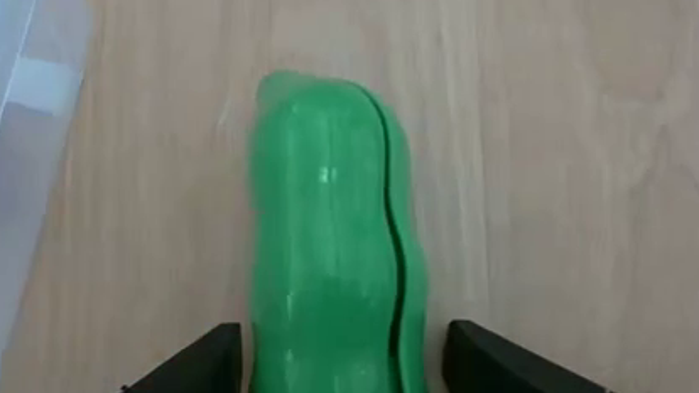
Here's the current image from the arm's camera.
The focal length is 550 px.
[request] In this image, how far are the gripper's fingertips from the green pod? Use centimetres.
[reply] 2.8 centimeters
